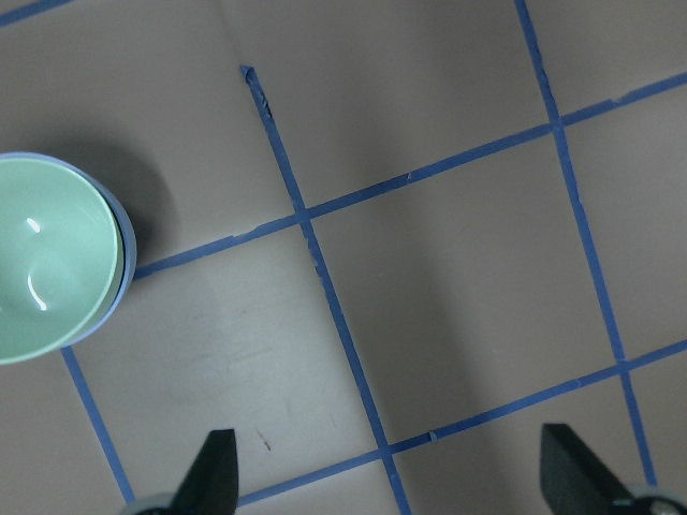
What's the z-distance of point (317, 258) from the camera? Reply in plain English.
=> The distance between the lens and point (317, 258) is 44.7 cm.
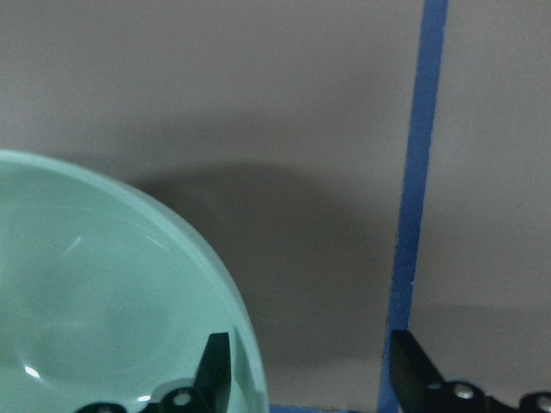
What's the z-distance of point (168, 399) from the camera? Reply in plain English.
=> The distance between the lens and point (168, 399) is 10.7 cm.
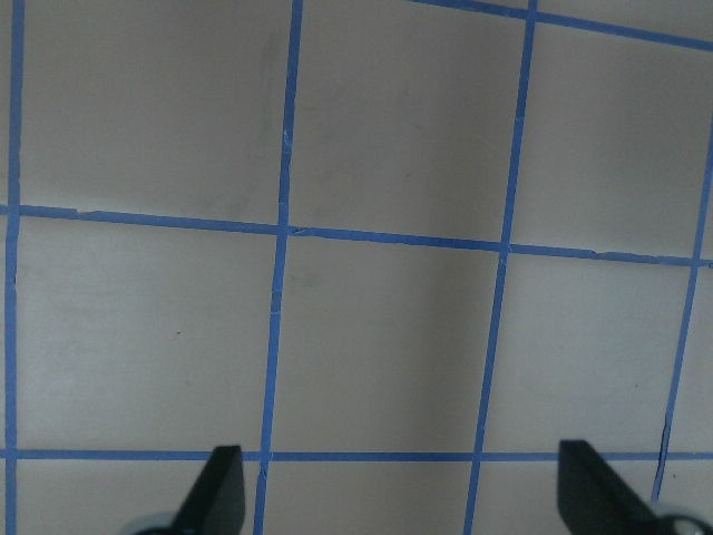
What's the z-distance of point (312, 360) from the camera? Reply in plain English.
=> The distance between the lens and point (312, 360) is 53.5 cm.
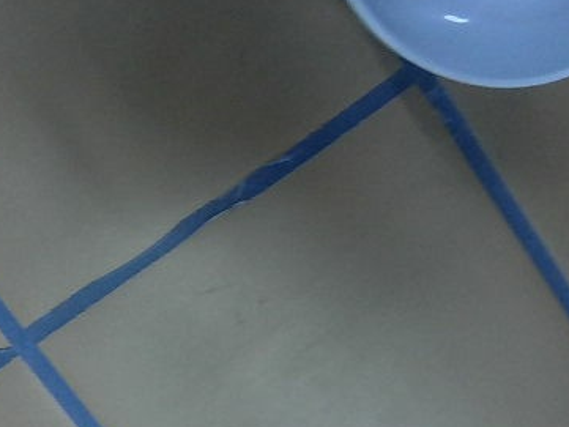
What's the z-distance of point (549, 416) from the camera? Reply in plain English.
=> The distance between the lens and point (549, 416) is 39.9 cm.
